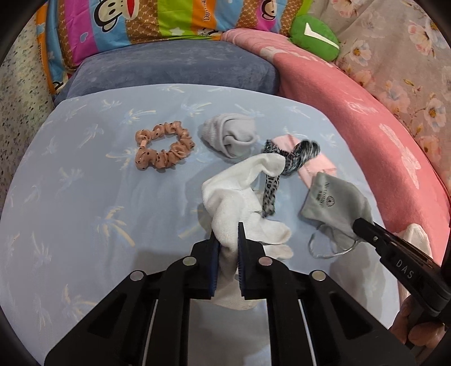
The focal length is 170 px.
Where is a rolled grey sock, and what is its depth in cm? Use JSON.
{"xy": [231, 135], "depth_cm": 17.7}
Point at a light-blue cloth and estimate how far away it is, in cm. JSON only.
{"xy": [84, 197], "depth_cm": 14.2}
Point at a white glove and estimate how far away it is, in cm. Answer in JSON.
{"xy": [236, 194], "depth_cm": 12.5}
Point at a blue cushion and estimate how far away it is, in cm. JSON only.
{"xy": [174, 67], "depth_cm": 37.6}
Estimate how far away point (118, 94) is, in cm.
25.1
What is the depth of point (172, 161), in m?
0.176
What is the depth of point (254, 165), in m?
0.133
